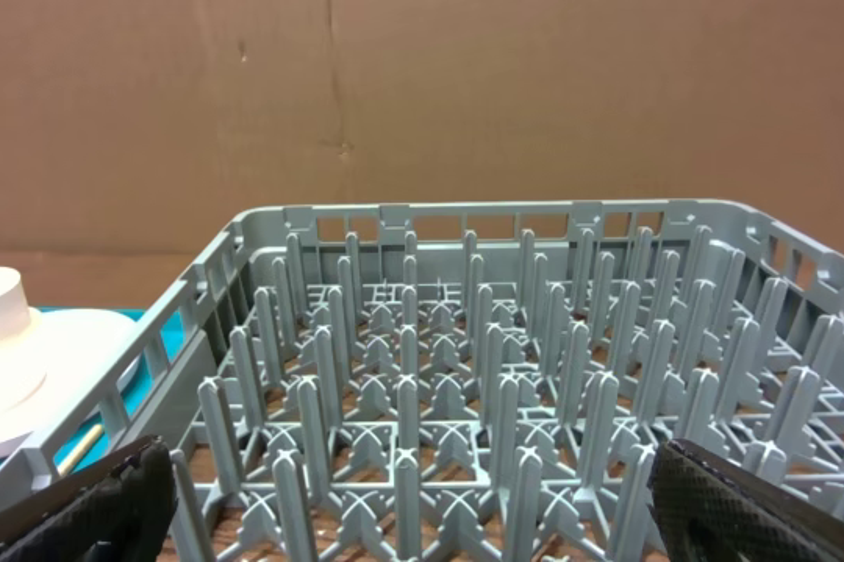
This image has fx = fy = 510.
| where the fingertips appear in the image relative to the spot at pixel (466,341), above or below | below |
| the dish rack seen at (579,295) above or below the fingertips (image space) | above |
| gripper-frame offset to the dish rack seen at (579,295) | 16.1 cm to the right / 15.1 cm down / 37.6 cm forward |
